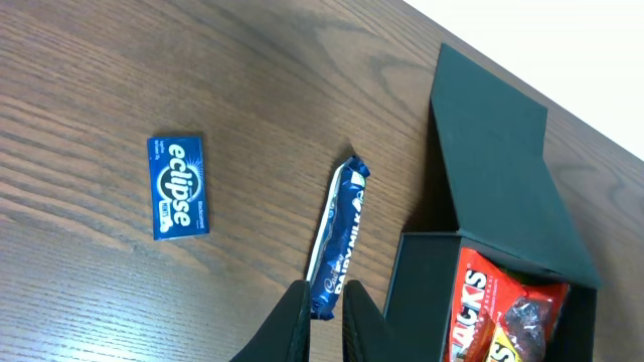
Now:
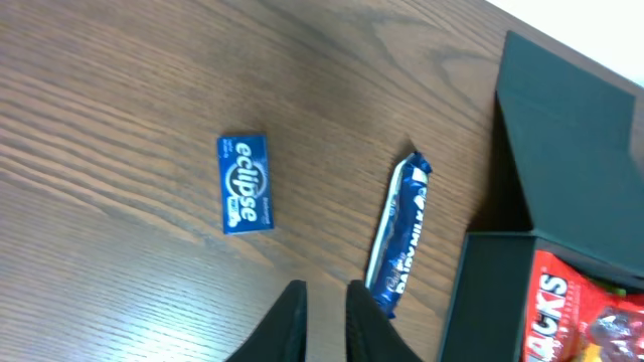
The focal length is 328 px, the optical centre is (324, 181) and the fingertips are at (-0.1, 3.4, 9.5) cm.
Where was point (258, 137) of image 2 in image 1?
[193, 138]
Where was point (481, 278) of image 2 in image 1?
[414, 275]
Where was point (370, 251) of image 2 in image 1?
[310, 253]
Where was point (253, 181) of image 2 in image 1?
[186, 184]
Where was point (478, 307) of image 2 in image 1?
[410, 303]
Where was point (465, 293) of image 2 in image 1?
[399, 290]
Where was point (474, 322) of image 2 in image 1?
[407, 318]
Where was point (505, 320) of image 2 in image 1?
[433, 314]
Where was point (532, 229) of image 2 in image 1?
[459, 229]
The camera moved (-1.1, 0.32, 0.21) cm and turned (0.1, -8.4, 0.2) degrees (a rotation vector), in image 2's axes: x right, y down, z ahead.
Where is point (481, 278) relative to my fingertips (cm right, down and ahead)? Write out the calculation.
Same point in image 1: (414, 275)
Lens distortion: small, but the shift is too small to rely on once the turn is undone
Depth ≈ 29.2 cm
Right of the camera = (x - centre x) * depth / focal length = (481 - 324) * 29.2 / 328 = 14.0 cm
Down from the camera = (y - centre y) * depth / focal length = (278 - 181) * 29.2 / 328 = 8.6 cm
From the fingertips = (right, down, depth) - fingertips = (14.0, 8.6, 29.2) - (-0.1, 3.4, 9.5) = (14.1, 5.2, 19.7) cm
Is that point where the fingertips would close? no
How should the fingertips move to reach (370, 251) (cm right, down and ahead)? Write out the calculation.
Same point in image 1: (310, 253)
Lens distortion: small
Corrected for the turn = (310, 253) rotated by (-0.1, 8.4, -0.2) degrees = (358, 254)
Disparity in x = 358 - 370 = -12 px
Pixels from centre = 358 - 324 = 34 px
Depth = (focal length * move right - pixels from centre * move ahead) / disparity = (328 * (-1.1) - 34 * 0.21) / (-12) = (-360.8 - 7.14) / (-12) = -367.94 / (-12) = 30.7 cm
Right of the camera = (x - centre x) * depth / focal length = (370 - 324) * 30.7 / 328 = 4.3 cm
Down from the camera = (y - centre y) * depth / focal length = (251 - 181) * 30.7 / 328 = 6.6 cm
From the fingertips = (right, down, depth) - fingertips = (4.3, 6.6, 30.7) - (-0.1, 3.4, 9.5) = (4.4, 3.2, 21.2) cm
Is that point where the fingertips would close? no
